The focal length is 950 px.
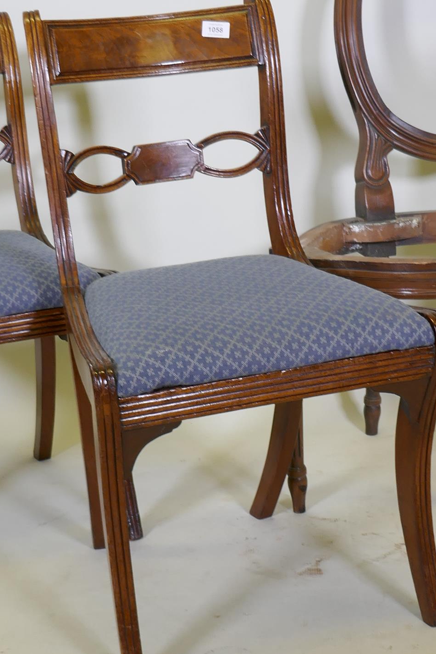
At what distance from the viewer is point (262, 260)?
1.61 m

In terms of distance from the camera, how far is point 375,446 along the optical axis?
220 cm

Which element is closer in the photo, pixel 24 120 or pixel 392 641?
pixel 392 641

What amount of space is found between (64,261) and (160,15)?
459 millimetres

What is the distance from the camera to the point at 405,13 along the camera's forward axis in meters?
2.30

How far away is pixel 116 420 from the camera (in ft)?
4.00

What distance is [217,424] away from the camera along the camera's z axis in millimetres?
2371

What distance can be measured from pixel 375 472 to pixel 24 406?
3.12 ft

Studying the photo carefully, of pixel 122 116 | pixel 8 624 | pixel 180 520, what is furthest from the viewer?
pixel 122 116

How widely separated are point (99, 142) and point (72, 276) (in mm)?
870

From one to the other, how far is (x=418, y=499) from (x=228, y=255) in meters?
1.15

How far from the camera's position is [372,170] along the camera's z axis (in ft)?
6.81

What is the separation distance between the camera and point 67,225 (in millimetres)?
1533

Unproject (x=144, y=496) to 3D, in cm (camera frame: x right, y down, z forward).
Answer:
(-16, 36, 200)

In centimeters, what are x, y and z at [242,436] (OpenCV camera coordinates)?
(6, 27, 230)

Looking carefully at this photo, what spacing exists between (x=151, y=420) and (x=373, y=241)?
96 centimetres

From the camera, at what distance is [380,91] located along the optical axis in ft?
7.68

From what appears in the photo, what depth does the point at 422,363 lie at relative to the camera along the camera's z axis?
4.41 feet

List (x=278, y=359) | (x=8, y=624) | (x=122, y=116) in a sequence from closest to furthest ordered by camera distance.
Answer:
(x=278, y=359) < (x=8, y=624) < (x=122, y=116)

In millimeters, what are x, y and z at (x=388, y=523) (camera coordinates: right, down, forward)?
(326, 376, 1814)

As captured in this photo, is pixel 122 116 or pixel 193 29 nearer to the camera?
pixel 193 29

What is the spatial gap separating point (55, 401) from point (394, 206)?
36.9 inches

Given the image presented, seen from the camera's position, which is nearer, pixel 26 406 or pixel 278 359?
pixel 278 359
